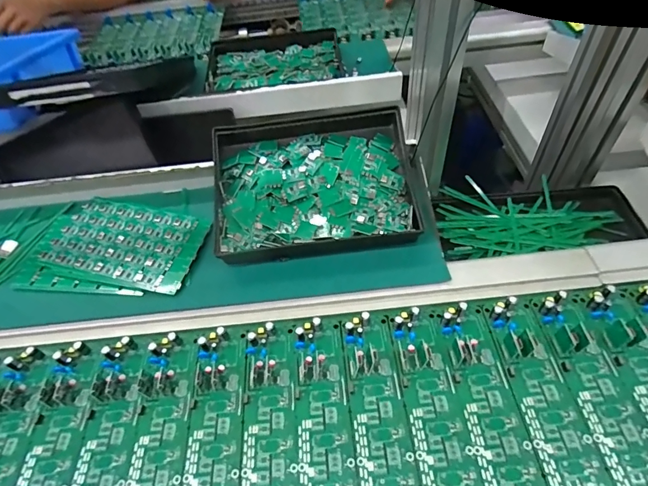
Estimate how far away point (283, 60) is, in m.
0.674
